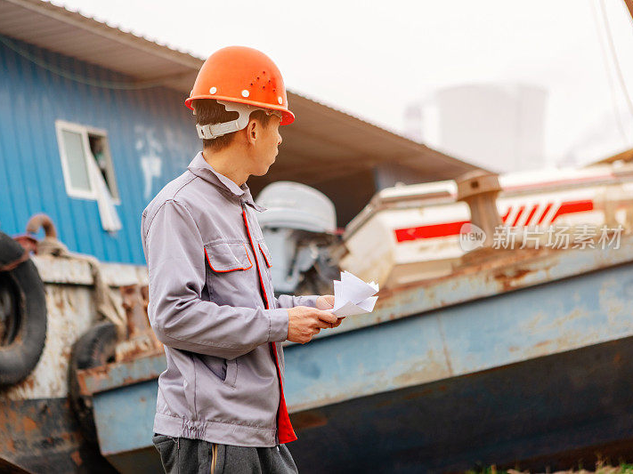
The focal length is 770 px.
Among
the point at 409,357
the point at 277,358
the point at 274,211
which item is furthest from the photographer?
the point at 274,211

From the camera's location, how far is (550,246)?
5.06 metres

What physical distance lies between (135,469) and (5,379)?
1.00 metres

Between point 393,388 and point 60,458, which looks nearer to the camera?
point 393,388

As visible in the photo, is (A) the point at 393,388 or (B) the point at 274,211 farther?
(B) the point at 274,211

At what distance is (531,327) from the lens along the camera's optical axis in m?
4.18

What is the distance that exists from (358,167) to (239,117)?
37.9 ft

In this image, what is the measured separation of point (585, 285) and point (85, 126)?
5594 millimetres

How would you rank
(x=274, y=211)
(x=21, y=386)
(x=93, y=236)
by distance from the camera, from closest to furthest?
1. (x=21, y=386)
2. (x=274, y=211)
3. (x=93, y=236)

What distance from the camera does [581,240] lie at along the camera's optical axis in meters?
4.58

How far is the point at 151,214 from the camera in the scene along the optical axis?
1967mm

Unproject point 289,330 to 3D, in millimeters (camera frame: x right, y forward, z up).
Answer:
(-66, 1915, -231)

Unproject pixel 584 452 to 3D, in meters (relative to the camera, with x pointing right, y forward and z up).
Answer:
(1.57, 4.58, -1.27)

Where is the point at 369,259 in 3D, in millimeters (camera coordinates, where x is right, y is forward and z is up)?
(460, 6792, -195)

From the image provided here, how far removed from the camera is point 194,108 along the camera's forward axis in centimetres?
211

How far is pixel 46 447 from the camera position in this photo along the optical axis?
505cm

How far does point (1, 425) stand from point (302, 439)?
1860mm

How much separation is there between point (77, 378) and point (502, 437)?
108 inches

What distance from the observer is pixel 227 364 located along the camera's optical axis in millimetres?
1924

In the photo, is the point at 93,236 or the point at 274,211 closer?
the point at 274,211

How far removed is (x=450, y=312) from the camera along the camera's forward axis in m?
4.24

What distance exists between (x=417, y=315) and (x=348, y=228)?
9.60 feet

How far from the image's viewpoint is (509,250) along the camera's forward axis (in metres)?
4.76
